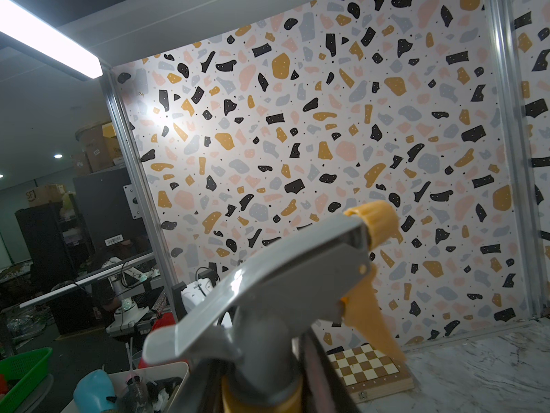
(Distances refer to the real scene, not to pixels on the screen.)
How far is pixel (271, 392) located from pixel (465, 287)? Estimated: 86.4 cm.
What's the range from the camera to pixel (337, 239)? Looks like 8.7 cm.
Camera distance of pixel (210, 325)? Depth: 6.9 cm.
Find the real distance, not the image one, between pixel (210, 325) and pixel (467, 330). 93.7 cm or so.
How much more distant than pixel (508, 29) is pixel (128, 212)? Looks like 17.7 cm.
